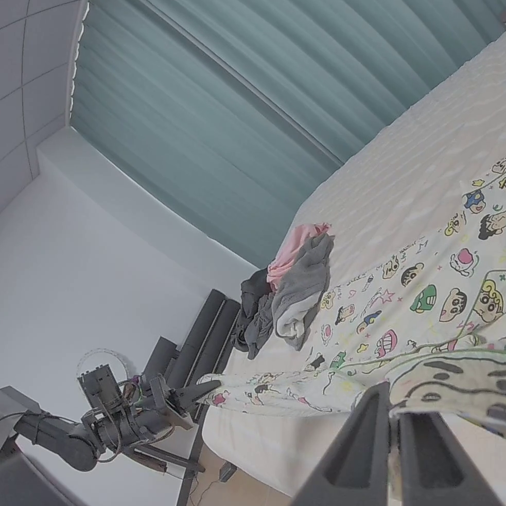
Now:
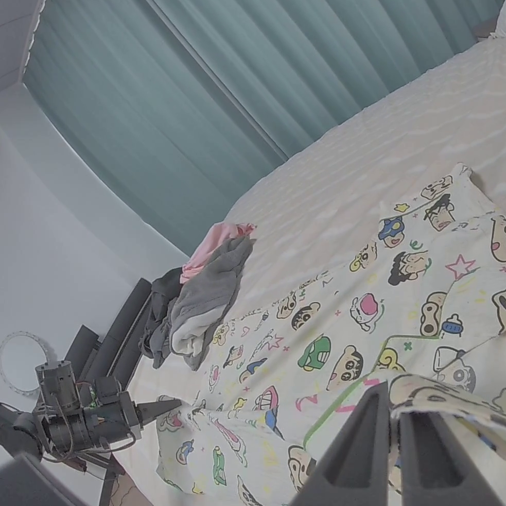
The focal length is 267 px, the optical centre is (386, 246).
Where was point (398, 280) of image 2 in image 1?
[487, 236]
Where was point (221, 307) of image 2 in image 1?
[316, 293]
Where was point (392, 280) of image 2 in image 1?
[482, 236]
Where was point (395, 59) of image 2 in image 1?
[431, 57]
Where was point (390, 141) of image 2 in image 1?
[448, 134]
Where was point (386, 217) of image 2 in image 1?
[467, 192]
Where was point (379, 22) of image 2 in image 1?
[410, 24]
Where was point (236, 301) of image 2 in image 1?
[330, 287]
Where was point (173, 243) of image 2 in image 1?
[241, 256]
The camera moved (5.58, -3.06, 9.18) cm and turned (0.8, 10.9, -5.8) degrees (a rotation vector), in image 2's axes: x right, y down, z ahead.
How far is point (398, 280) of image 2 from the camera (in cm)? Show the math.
In image 1: (487, 236)
Lens distortion: small
Without the rotation = (487, 236) rotated by (-0.8, -10.9, 5.8) degrees = (433, 247)
Disparity in x = 433 - 398 = 35 px
Pixels from centre = 433 - 386 = 47 px
Depth = (focal length * move right - pixels from centre * move ahead) / disparity = (267 * 5.58 - 47 * 9.18) / 35 = (1489.86 - 431.46) / 35 = 1058.4 / 35 = 30.2 cm
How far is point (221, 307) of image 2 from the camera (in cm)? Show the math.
In image 1: (316, 293)
Lens distortion: too large to triangulate
Depth ~ 52.9 cm
